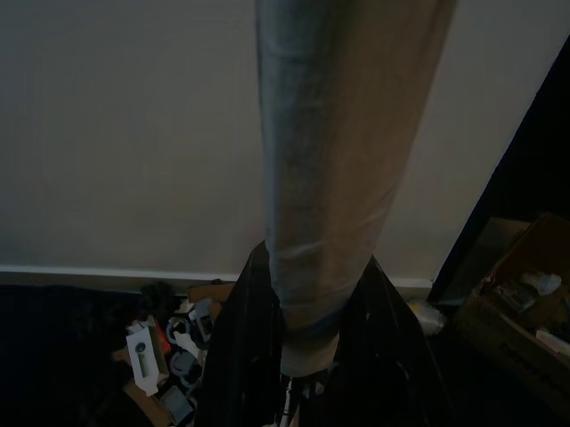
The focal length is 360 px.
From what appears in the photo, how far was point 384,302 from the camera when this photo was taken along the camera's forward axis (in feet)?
0.231

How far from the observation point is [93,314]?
0.682 m

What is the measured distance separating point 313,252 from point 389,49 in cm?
3.3

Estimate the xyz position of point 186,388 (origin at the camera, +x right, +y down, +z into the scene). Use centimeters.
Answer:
(-17.7, 31.1, 62.5)

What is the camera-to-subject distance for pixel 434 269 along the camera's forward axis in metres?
0.659

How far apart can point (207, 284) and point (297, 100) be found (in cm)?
66.4

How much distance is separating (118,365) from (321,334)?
70.7 centimetres

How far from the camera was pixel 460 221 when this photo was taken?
0.569 meters

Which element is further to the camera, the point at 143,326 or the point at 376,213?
the point at 143,326

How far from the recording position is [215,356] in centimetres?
6.2

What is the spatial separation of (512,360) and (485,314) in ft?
0.287

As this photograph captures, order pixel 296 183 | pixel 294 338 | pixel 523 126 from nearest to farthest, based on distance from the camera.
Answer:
pixel 296 183, pixel 294 338, pixel 523 126

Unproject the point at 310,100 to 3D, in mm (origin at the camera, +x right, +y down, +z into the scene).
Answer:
(4, -18, 55)

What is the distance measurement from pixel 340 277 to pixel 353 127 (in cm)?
2.7

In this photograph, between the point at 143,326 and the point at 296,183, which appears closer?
the point at 296,183

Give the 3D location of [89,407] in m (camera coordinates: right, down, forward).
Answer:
(-0.341, 0.338, 0.607)

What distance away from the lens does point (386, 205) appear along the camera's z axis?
0.199 ft

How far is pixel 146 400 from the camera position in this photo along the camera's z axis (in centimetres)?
61.6

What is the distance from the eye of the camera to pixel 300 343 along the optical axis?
8.2cm

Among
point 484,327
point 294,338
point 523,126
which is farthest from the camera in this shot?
point 484,327

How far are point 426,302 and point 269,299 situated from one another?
0.696 m

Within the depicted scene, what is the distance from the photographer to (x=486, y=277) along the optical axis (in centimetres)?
59.5
